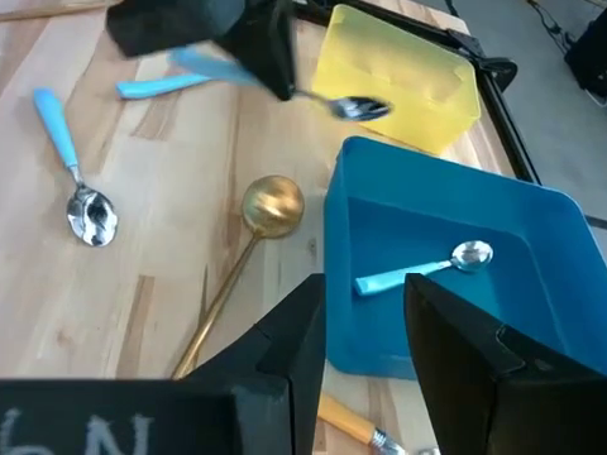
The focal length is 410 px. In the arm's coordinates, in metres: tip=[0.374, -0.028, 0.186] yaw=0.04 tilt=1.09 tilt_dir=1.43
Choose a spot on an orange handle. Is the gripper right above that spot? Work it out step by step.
Orange handle: at (335, 415)
Going straight down, the gripper lands at: (251, 446)
Gap right in the picture ≈ 0.051 m
Gap up in the picture ≈ 0.021 m
Picture right, in the arm's axes = (cos(yaw), sin(yaw)) = (cos(0.04), sin(0.04)) = (0.999, 0.040)
Picture up, in the arm's axes = (-sin(yaw), cos(yaw)) = (-0.040, 0.999)
Move = gap right · picture right + gap up · picture up = 0.051 · (0.999, 0.040) + 0.021 · (-0.040, 0.999) = (0.050, 0.023) m
Target = tip + move = (0.374, -0.028) + (0.050, 0.023) = (0.424, -0.005) m
Distance to move = √(0.050² + 0.023²) = 0.055 m
Lined up (within 0.02 m)? 0.055 ≥ 0.02, so no
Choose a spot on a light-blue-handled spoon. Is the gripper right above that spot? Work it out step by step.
Light-blue-handled spoon: at (91, 215)
Going straight down, the gripper lands at: (251, 446)
Gap right in the picture ≈ -0.135 m
Gap up in the picture ≈ 0.133 m
Picture right, in the arm's axes = (cos(yaw), sin(yaw)) = (cos(0.04), sin(0.04)) = (0.999, 0.040)
Picture up, in the arm's axes = (-sin(yaw), cos(yaw)) = (-0.040, 0.999)
Move = gap right · picture right + gap up · picture up = -0.135 · (0.999, 0.040) + 0.133 · (-0.040, 0.999) = (-0.140, 0.127) m
Target = tip + move = (0.374, -0.028) + (-0.140, 0.127) = (0.234, 0.099) m
Distance to move = √((-0.140)² + 0.127²) = 0.189 m
Lined up (within 0.02 m)? 0.189 ≥ 0.02, so no
